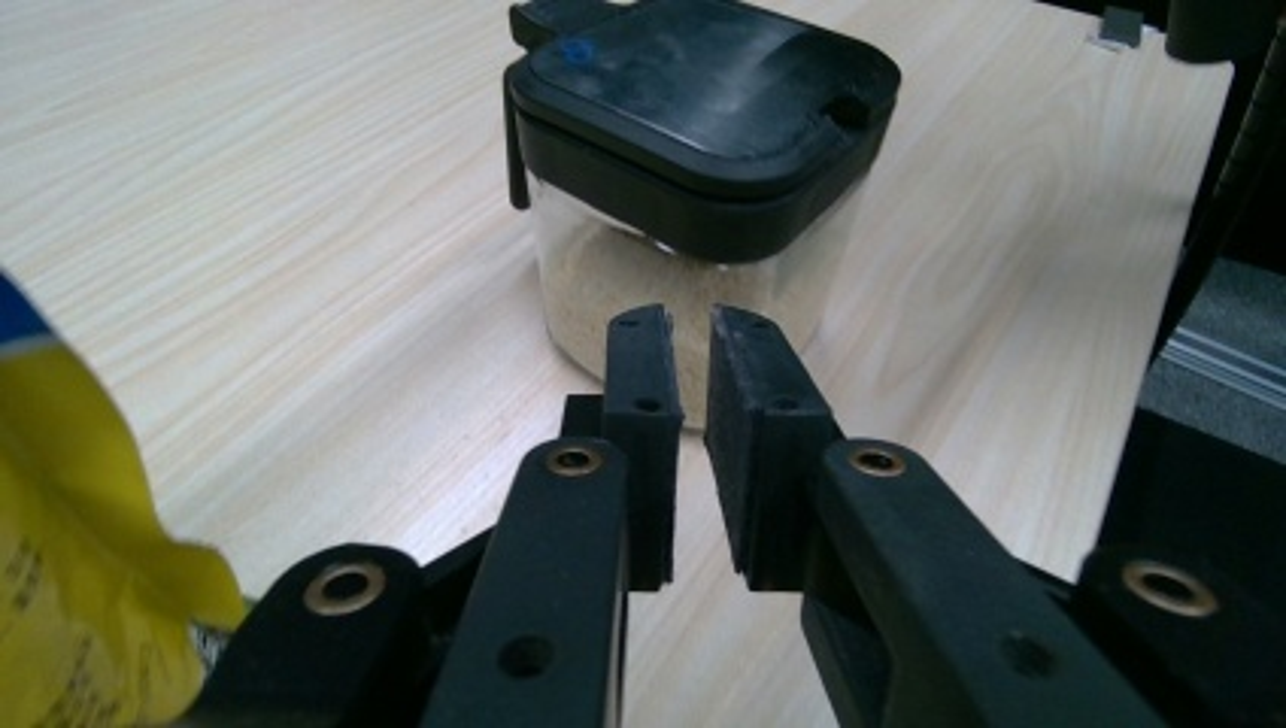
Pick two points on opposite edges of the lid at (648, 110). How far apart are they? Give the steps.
Real size ≈ 8.4 cm
Endpoints: (507, 72), (864, 169)
Size in pixels = √((864 - 507)² + (169 - 72)²) = 370 px
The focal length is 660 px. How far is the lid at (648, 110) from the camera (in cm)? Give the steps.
Distance from the camera = focal length × real size / size in pixels = 660 × 8.4 / 370 = 15.0 cm
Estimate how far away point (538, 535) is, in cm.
6.3
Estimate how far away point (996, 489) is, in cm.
18.3
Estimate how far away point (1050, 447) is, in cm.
19.2
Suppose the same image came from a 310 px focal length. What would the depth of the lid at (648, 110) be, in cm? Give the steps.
Distance from the camera = focal length × real size / size in pixels = 310 × 8.4 / 370 = 7.0 cm
